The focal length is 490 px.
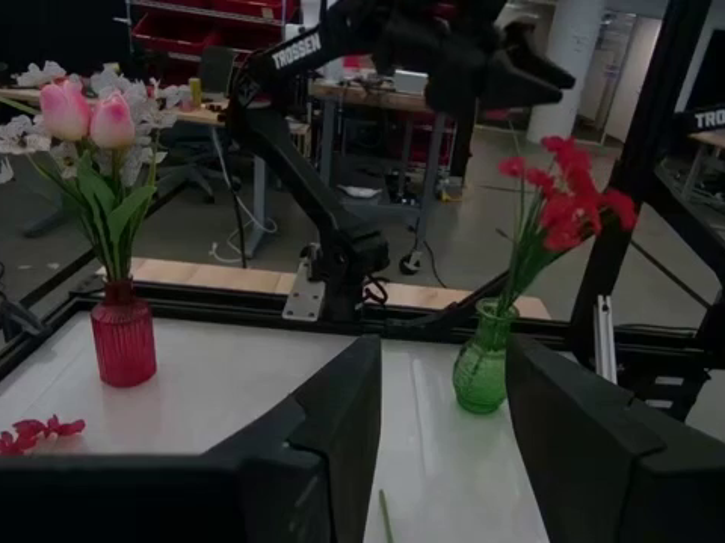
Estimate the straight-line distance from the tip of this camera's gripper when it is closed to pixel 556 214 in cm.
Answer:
39.7

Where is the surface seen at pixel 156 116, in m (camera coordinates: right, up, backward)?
(-0.189, 0.143, -0.468)

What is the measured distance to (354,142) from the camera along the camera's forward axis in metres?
3.734

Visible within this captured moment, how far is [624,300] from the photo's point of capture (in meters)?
2.828

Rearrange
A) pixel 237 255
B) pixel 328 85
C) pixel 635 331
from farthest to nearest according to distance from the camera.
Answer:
pixel 237 255, pixel 328 85, pixel 635 331

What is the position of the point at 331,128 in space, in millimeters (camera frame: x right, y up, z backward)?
(-166, 787, -2727)

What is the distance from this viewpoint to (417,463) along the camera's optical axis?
1.672 ft

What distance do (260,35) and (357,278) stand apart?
342.0cm

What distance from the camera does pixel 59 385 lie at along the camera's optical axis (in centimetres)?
57.5

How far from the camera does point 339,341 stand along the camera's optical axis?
706 millimetres

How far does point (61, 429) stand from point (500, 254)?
3101 millimetres

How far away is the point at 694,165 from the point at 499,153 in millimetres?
2038

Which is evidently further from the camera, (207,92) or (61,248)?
(207,92)

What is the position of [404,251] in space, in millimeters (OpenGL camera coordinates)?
(269, 130, -3123)

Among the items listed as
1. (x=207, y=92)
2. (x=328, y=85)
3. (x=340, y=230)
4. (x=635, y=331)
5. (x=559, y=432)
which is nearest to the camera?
(x=559, y=432)

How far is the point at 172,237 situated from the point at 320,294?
8.173 feet

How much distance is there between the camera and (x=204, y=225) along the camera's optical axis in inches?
127.12

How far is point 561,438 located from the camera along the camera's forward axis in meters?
0.074

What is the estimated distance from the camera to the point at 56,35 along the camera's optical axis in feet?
11.586

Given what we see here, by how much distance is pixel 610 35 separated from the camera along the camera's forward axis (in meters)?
4.794

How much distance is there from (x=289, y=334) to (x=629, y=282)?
3.034m

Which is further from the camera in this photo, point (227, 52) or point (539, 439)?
point (227, 52)

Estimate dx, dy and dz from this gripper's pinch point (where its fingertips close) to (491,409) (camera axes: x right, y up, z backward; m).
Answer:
(0.137, -0.148, -0.472)

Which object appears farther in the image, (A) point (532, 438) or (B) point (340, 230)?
(B) point (340, 230)

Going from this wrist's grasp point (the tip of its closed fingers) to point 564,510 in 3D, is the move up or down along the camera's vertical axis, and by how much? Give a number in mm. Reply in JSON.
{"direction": "down", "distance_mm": 18}

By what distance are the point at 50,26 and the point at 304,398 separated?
14.361ft

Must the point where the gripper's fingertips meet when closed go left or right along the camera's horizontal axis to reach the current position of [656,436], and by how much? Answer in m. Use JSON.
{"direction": "right", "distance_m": 0.018}
